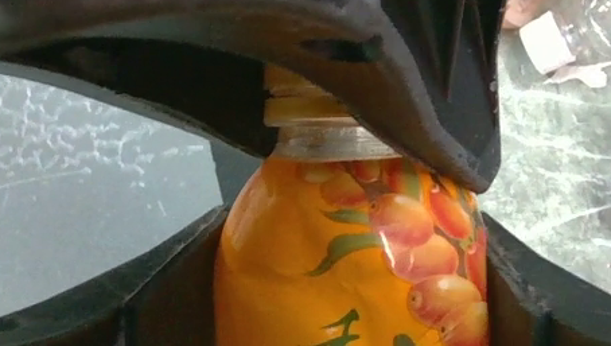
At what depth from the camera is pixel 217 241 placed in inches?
4.92

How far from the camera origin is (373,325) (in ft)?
0.332

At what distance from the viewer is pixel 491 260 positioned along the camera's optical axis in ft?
0.346

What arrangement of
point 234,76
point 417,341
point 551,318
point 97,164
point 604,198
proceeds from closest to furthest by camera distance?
1. point 551,318
2. point 417,341
3. point 234,76
4. point 604,198
5. point 97,164

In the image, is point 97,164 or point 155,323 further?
point 97,164

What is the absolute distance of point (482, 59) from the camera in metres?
0.110

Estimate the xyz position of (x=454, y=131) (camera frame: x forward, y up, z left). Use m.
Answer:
(0.101, 0.007, -0.026)

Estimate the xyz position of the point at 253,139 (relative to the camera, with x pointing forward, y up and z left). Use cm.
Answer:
(13.0, 0.7, 1.1)

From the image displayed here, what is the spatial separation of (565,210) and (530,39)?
101mm

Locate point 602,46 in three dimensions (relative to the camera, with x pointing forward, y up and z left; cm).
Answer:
(31.6, 7.3, -17.1)

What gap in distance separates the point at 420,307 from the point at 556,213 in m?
0.259

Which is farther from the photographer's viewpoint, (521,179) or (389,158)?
(521,179)

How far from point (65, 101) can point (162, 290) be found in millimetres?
400

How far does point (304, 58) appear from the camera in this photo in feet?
0.216

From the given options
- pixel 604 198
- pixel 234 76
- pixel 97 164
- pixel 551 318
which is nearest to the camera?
pixel 551 318

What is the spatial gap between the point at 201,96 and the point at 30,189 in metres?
0.402

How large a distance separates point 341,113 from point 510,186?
0.257 metres

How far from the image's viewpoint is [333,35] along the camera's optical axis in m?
0.058

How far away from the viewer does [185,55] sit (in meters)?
0.114

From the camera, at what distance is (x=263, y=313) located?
0.107 meters

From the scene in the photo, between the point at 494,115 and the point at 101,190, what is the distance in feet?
1.236

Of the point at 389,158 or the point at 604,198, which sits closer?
the point at 389,158

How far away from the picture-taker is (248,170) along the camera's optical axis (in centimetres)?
39.8
